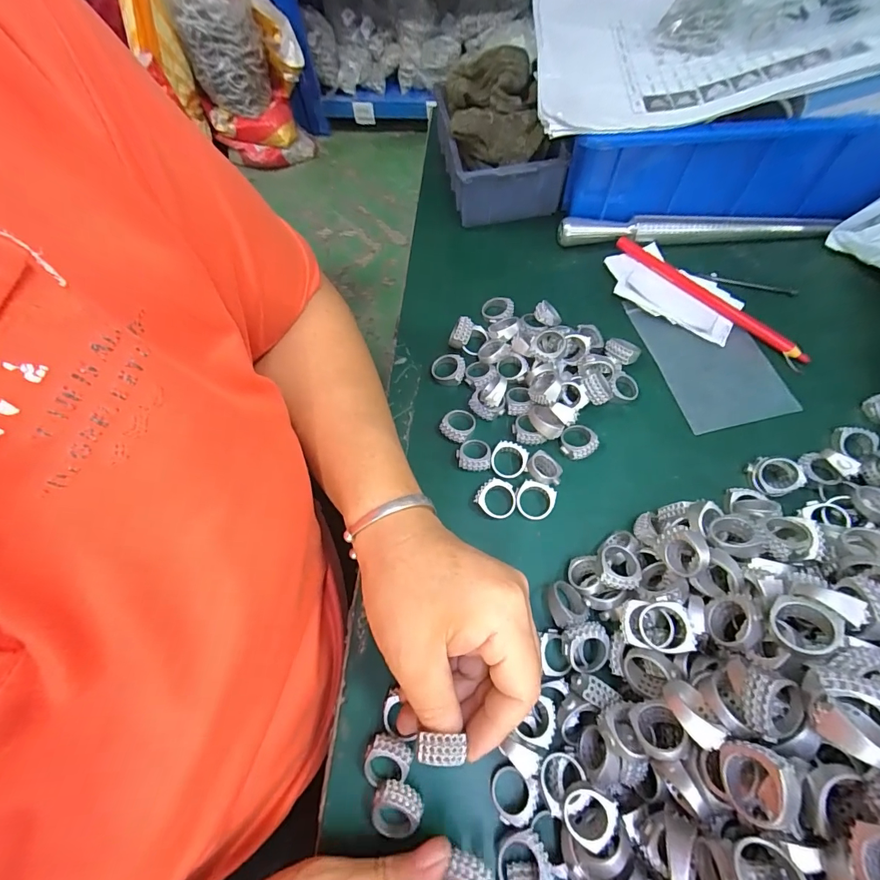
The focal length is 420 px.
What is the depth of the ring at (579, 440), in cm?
28.6
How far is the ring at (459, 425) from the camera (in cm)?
29.4
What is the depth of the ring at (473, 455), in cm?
28.5
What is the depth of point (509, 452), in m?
0.28
